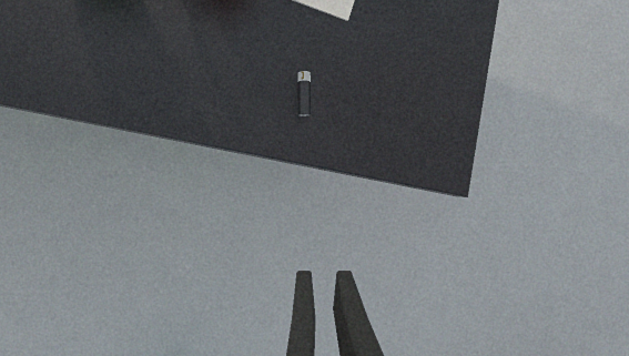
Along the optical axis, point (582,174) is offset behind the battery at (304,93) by 83.6 centimetres.
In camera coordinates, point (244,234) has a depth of 101.0 centimetres.
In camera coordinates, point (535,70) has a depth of 121.7 centimetres.
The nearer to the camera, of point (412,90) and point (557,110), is point (412,90).
